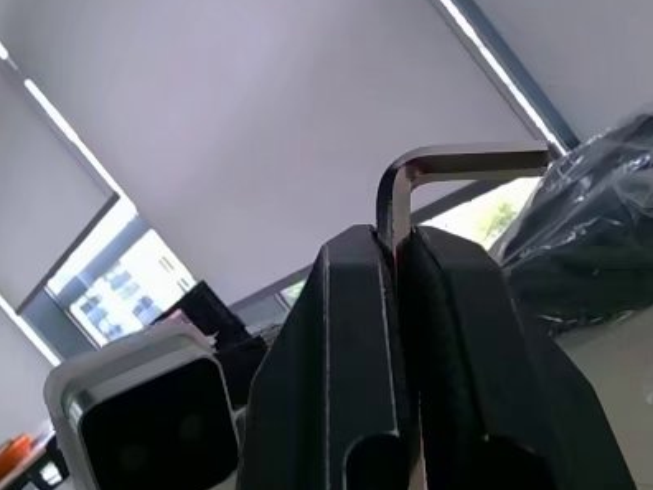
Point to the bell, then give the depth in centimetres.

The camera can't see the bell from here.

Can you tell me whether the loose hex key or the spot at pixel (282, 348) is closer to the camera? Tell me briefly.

The spot at pixel (282, 348) is nearer.

